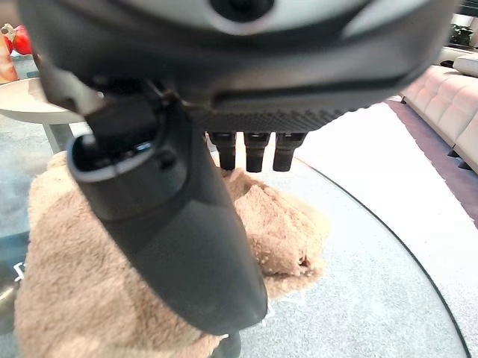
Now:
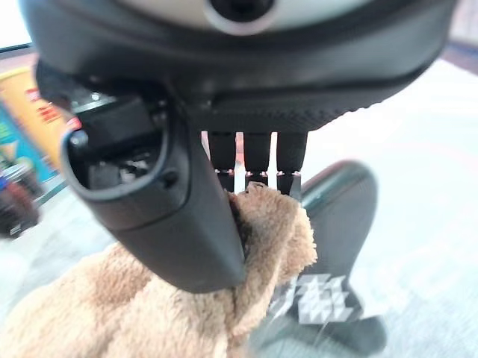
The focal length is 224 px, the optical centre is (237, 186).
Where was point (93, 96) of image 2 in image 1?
moved
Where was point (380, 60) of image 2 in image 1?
on the gripper
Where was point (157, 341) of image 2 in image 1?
out of view
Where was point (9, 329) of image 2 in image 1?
out of view
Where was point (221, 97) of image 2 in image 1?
on the gripper
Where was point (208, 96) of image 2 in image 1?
on the gripper
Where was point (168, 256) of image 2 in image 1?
on the gripper
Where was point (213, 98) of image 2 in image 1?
on the gripper
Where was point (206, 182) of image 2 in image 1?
on the gripper
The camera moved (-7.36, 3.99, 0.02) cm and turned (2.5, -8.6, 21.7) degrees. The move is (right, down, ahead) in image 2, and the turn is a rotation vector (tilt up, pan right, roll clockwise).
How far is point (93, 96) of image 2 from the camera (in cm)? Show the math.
In image 1: it moved, so can't triangulate
Depth by eye ≈ 5.5 cm
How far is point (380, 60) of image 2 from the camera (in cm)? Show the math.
In image 1: it moves with the camera, so can't triangulate
Depth by eye ≈ 4.9 cm
